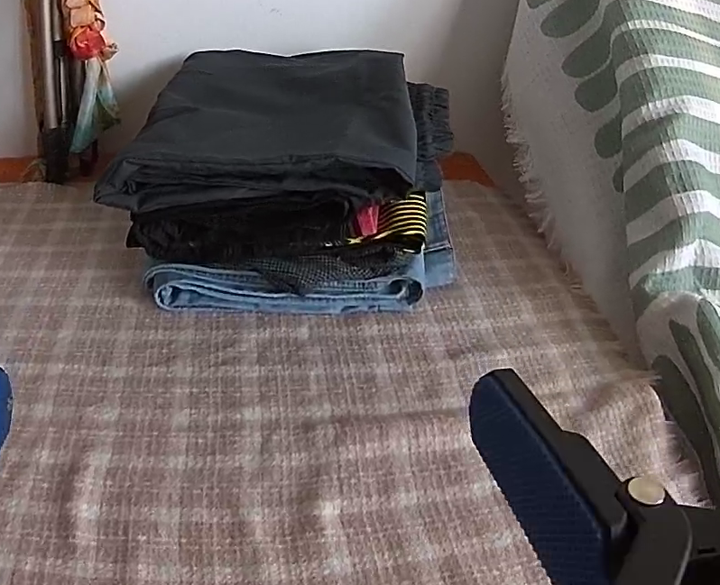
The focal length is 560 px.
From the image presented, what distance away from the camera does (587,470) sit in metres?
0.084

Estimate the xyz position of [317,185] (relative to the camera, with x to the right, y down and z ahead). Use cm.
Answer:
(-2.8, -7.1, 36.4)

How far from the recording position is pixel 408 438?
0.354m

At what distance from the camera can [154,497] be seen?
0.298 metres

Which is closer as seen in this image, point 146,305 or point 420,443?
point 420,443

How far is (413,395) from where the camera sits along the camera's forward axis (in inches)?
15.29

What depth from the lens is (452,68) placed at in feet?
2.119

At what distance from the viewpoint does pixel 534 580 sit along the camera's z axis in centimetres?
28.3

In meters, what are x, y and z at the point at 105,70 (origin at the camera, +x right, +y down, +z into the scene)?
(-0.266, -0.235, 0.514)

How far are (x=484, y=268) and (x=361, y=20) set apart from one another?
0.314m

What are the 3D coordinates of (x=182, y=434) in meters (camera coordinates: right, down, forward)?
(-0.109, 0.094, 0.337)

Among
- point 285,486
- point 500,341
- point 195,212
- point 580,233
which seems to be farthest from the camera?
point 580,233

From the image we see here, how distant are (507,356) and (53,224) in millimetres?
438

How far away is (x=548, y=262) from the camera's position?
0.534 m

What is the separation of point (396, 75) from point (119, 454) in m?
0.365

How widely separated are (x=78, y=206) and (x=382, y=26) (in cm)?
40.0

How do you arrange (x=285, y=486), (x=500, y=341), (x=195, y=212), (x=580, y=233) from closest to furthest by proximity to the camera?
(x=285, y=486), (x=195, y=212), (x=500, y=341), (x=580, y=233)

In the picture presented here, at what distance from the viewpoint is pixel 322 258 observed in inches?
16.65

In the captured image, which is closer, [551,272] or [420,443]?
[420,443]

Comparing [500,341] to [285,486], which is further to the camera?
[500,341]

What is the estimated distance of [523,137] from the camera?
570 millimetres

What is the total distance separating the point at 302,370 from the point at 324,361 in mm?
19

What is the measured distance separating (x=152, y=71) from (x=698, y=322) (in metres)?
0.612
